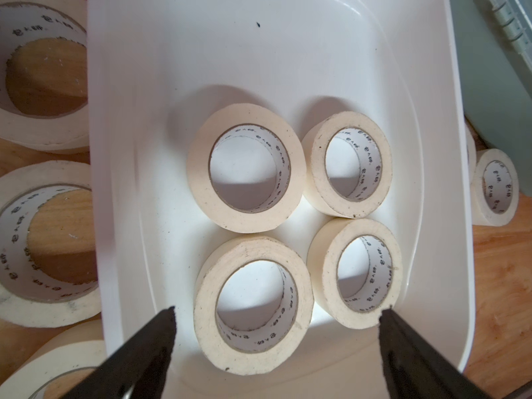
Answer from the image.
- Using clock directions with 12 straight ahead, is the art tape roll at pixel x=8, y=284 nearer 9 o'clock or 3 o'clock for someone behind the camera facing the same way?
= 9 o'clock
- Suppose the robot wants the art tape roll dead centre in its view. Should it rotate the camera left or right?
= left
